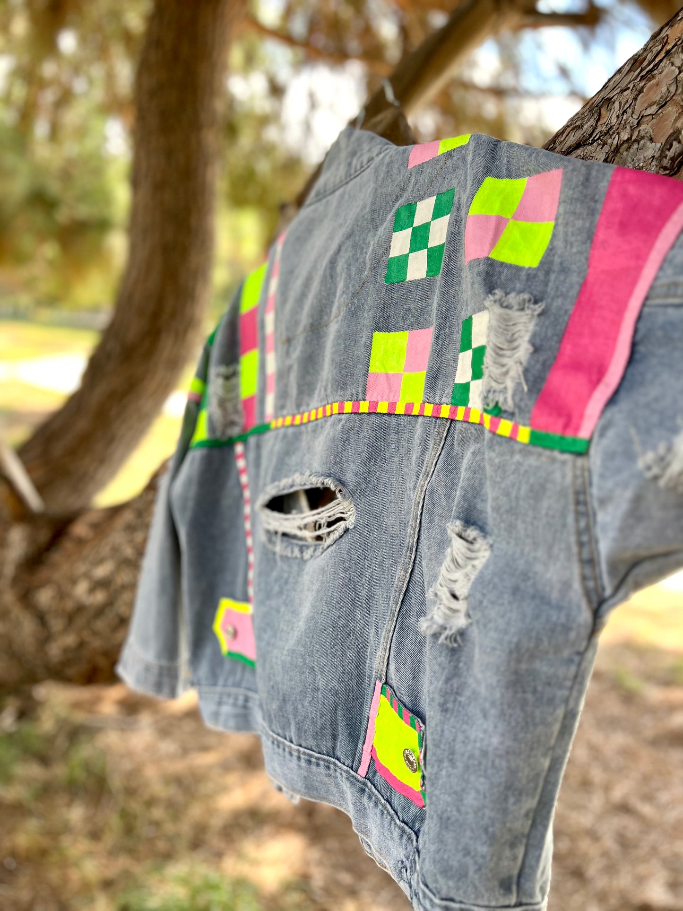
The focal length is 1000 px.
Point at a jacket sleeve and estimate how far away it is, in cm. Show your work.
Position in the image: (162, 579)
Opposite edges: (146, 691), (211, 336)
Size in the image = sqrt((211 - 146)**2 + (691 - 336)**2) = 361 px
Real size ~ 52.0 cm
Depth = focal length * real size / size in the image = 1000 * 52.0 / 361 = 144.0 cm
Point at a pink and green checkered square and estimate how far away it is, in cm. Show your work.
Position in the image: (513, 219)
Opposite edges: (465, 262), (562, 172)
Size in the image = sqrt((562 - 465)**2 + (262 - 172)**2) = 132 px
Real size ~ 11.8 cm
Depth = focal length * real size / size in the image = 1000 * 11.8 / 132 = 89.4 cm
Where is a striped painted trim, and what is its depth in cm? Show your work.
Position in the image: (425, 412)
Opposite edges: (190, 445), (589, 442)
Size in the image = sqrt((589 - 190)**2 + (445 - 442)**2) = 399 px
Real size ~ 37.2 cm
Depth = focal length * real size / size in the image = 1000 * 37.2 / 399 = 93.2 cm
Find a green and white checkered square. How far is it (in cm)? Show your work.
Position in the image: (471, 361)
Opposite edges: (465, 407), (476, 313)
Size in the image = sqrt((476 - 465)**2 + (407 - 313)**2) = 95 px
Real size ~ 8.7 cm
Depth = focal length * real size / size in the image = 1000 * 8.7 / 95 = 91.6 cm
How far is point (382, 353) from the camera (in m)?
1.036
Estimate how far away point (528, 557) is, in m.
0.828
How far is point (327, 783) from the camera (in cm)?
110.8
